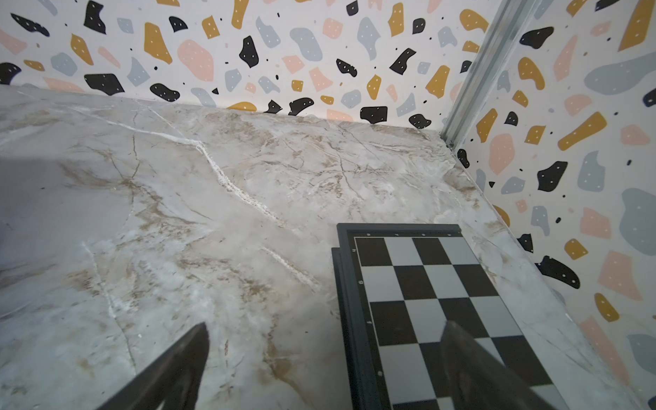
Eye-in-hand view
the chessboard @ (431, 284) depth (from camera): 19.0 cm.
lens-to-pixel (108, 239) distance: 21.6 cm.
the chessboard @ (431, 284) → pixel (108, 239) length: 28.7 cm.
range to pixel (89, 116): 34.3 cm.
pixel (81, 392) z distance from camera: 14.7 cm.
